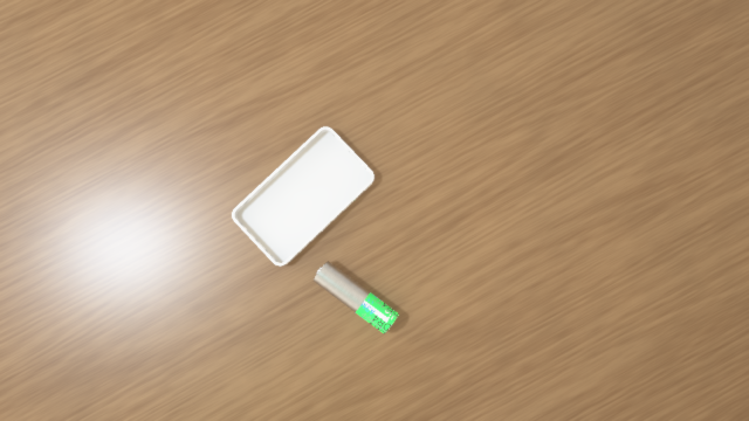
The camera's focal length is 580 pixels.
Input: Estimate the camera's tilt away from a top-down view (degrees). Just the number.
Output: 4
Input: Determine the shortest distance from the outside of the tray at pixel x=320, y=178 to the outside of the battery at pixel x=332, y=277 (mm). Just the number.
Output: 19
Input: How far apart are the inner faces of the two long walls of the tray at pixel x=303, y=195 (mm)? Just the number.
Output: 52
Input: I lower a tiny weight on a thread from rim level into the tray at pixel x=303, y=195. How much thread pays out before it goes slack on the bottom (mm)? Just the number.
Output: 8
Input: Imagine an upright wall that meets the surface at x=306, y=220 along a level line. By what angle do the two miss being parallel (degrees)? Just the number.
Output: 90
